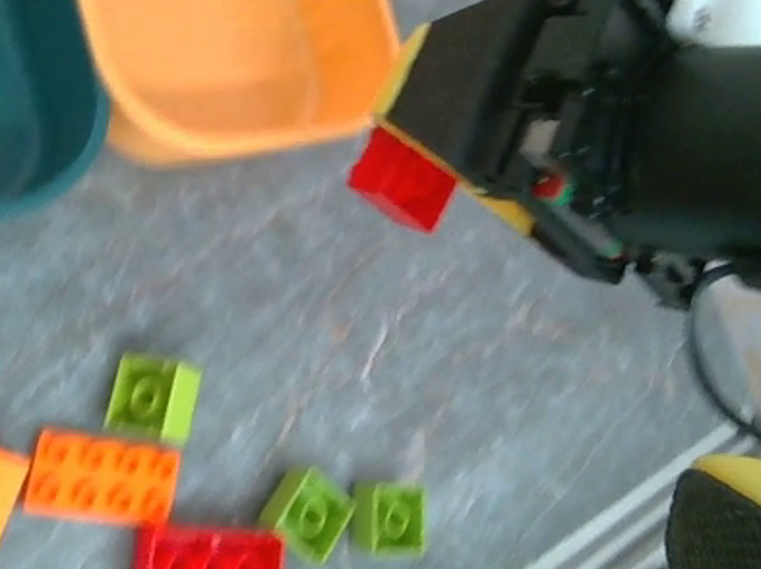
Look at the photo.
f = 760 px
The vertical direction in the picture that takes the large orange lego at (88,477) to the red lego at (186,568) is down.
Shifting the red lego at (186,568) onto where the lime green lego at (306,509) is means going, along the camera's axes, 52 mm right, 10 mm up and 38 mm forward.
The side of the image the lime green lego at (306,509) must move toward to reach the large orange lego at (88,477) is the left.
